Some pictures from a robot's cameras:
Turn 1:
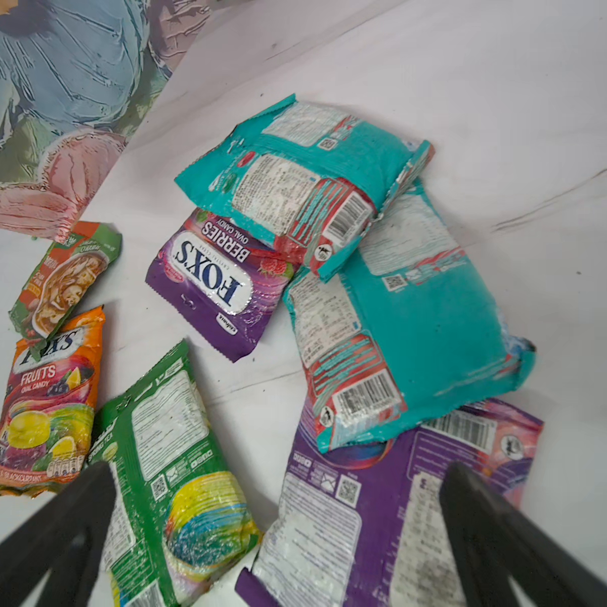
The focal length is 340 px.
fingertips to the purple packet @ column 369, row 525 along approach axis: 44 millimeters
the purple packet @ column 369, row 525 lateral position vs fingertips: 51 millimeters right
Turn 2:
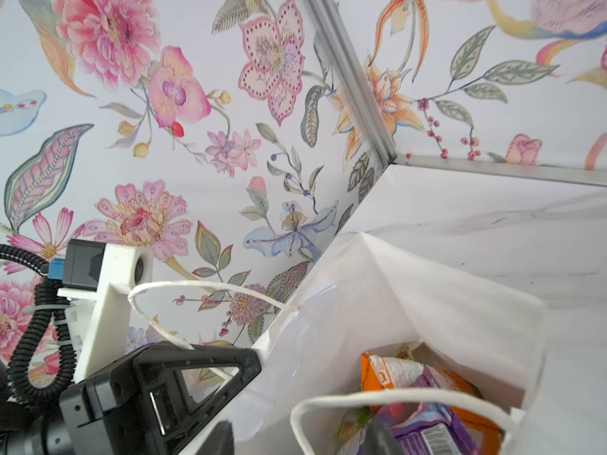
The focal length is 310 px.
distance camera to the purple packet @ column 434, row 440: 223 millimeters
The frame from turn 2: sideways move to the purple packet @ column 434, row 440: 102 millimeters right
